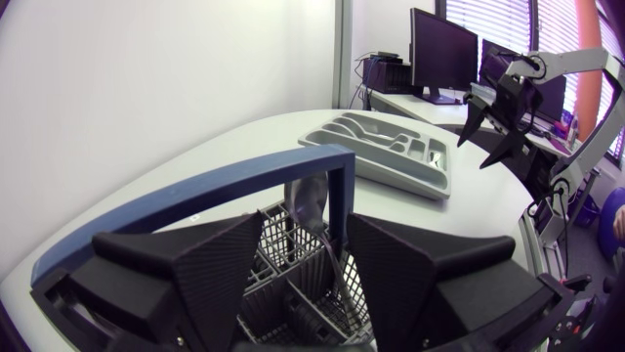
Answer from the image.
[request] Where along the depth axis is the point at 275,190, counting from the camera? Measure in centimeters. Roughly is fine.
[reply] Seen from the camera, the point at 275,190 lies at a depth of 44 centimeters.
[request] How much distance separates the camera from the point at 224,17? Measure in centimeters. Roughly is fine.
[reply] From where the picture was taken, the point at 224,17 is about 58 centimeters away.
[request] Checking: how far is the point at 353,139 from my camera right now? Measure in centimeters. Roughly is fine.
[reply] The point at 353,139 has a depth from the camera of 52 centimeters.
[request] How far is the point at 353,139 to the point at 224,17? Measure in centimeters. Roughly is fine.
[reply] The actual distance between the point at 353,139 and the point at 224,17 is close to 57 centimeters.
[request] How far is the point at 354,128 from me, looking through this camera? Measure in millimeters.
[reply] The point at 354,128 sits 647 millimeters from the camera.
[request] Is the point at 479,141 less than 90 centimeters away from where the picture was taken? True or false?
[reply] False.
